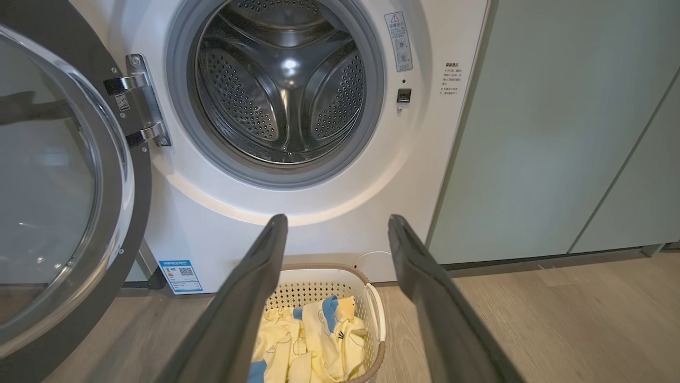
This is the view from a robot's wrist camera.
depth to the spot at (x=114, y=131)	0.263 m
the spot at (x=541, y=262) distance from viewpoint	0.758 m
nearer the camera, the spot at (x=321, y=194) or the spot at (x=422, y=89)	The spot at (x=422, y=89)
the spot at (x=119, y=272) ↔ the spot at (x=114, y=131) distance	0.222 m
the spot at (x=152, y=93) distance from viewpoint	0.384 m
